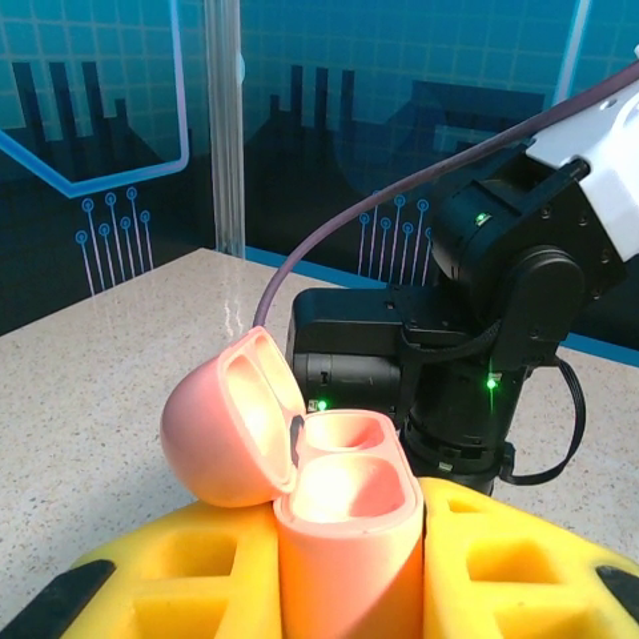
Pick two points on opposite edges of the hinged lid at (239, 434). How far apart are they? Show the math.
Real size ≈ 2.0 cm
Opposite edges: (201, 365), (274, 498)
Size in the image = √((274 - 201)² + (498 - 365)²) = 152 px
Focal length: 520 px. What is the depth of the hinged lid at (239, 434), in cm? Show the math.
Distance from the camera = focal length · real size / size in the image = 520 · 2.0 / 152 = 6.8 cm
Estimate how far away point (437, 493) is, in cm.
7.9
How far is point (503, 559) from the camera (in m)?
0.068
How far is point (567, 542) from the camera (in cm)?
6.6
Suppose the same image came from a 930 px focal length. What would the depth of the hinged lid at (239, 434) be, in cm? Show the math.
Distance from the camera = focal length · real size / size in the image = 930 · 2.0 / 152 = 12.2 cm
